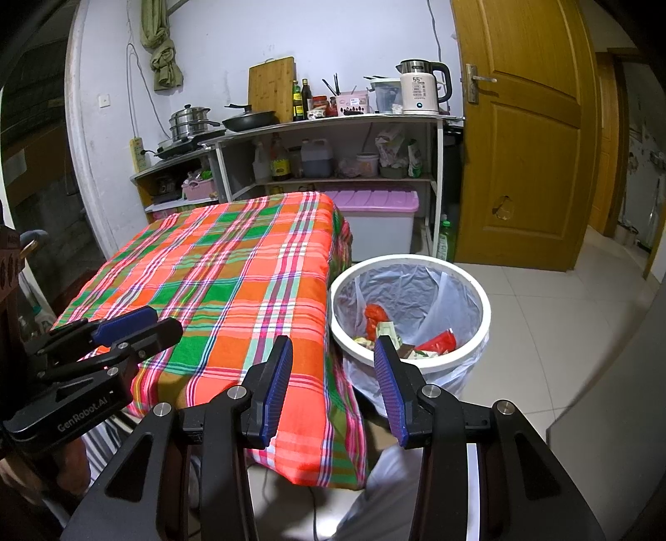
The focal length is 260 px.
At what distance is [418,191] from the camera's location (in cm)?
133.2

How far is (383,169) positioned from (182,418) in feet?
4.404

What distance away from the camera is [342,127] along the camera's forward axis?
1.256 m

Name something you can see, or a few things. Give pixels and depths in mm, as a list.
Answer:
- translucent bag (451,305): 408 mm

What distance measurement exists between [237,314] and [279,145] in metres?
1.269

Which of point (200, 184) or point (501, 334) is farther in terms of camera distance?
point (200, 184)

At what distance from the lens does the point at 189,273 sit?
0.387m

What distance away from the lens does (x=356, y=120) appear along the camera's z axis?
881 mm

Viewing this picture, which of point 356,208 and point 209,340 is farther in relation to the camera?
point 356,208

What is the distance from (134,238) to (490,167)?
139.6 cm

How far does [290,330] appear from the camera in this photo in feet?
0.870

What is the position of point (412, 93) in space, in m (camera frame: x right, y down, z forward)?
(0.300, -0.693, 0.734)

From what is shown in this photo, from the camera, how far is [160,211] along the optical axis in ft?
4.471

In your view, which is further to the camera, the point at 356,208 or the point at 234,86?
the point at 234,86

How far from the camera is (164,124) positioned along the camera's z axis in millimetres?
1300

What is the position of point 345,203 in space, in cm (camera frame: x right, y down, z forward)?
(6.3, -35.4, 114.7)

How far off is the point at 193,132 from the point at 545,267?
213.6cm

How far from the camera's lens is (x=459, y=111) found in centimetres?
105.8
